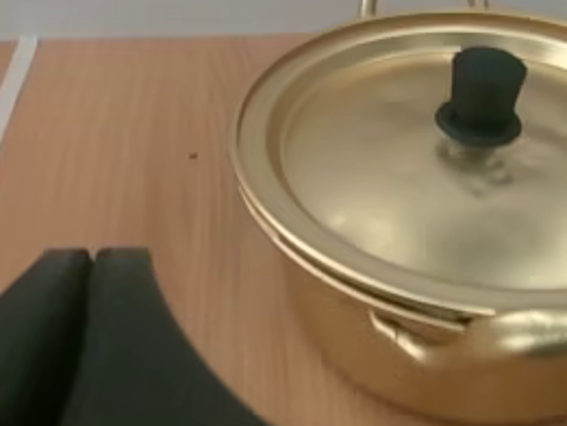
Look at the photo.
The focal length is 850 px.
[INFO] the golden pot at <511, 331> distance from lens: 8.4 in.
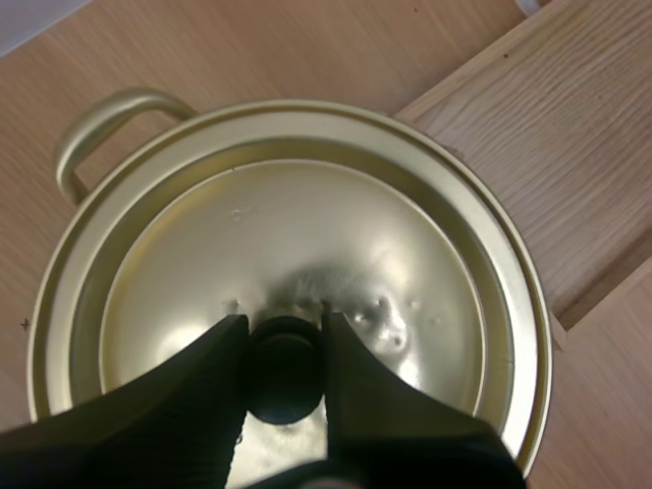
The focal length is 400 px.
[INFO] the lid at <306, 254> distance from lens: 5.7 in.
